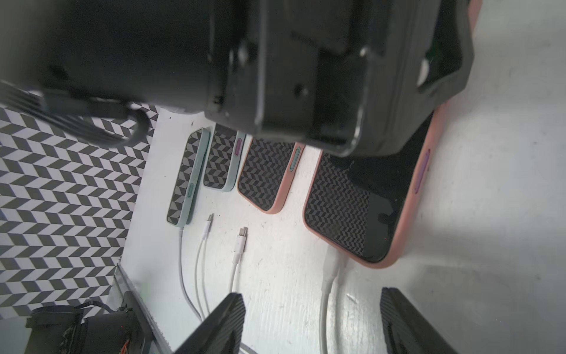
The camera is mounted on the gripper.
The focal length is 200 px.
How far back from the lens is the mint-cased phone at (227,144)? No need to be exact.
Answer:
Approximately 24 centimeters
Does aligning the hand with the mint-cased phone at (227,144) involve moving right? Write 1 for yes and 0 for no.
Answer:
0
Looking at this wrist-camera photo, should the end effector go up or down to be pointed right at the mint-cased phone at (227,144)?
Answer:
Up
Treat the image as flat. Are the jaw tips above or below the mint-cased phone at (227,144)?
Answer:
Below
